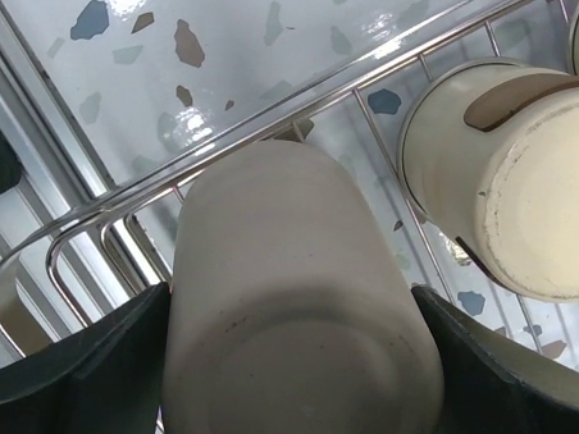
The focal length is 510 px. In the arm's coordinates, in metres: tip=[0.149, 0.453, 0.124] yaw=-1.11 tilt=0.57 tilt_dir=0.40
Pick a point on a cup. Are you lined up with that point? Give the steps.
Cup: pixel (299, 385)
Going straight down, the gripper lands at: (290, 298)
Error right in the picture ≈ 0.001 m
Error up in the picture ≈ 0.002 m
Picture right, in the arm's axes = (cos(yaw), sin(yaw)) = (cos(-1.11), sin(-1.11)) = (0.445, -0.896)
Picture up, in the arm's axes = (-sin(yaw), cos(yaw)) = (0.896, 0.445)
Move = error right * picture right + error up * picture up = 0.001 * (0.445, -0.896) + 0.002 * (0.896, 0.445) = (0.002, 0.000) m
Goal = tip + move = (0.149, 0.453) + (0.002, 0.000) = (0.151, 0.453) m
Length of the move = sqrt(0.002^2 + 0.000^2) = 0.002 m
Lined up (within 0.02 m)? 0.002 < 0.02, so yes
